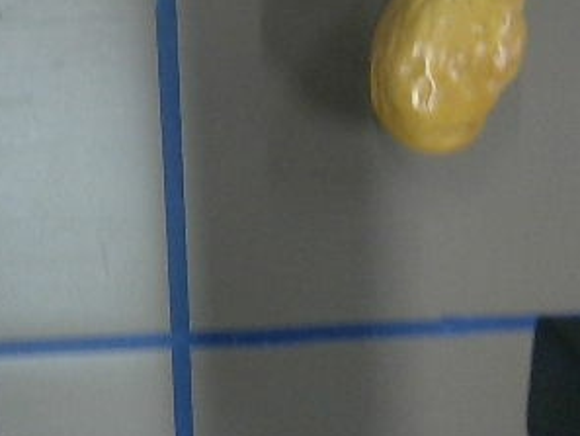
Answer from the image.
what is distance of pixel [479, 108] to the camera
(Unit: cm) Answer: Roughly 40.2 cm.
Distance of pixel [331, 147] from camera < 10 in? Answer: no
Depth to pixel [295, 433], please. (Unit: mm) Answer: 488 mm.
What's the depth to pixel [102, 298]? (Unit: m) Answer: Somewhere near 0.453 m.
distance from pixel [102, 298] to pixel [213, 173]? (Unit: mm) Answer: The distance is about 85 mm.
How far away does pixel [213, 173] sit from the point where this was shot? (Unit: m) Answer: Roughly 0.442 m.
